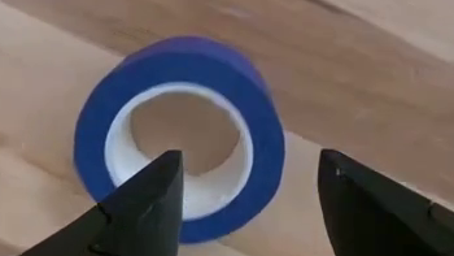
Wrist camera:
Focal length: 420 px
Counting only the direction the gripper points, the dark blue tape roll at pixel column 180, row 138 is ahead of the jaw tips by 38 mm.
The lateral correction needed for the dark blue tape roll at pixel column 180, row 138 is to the left.
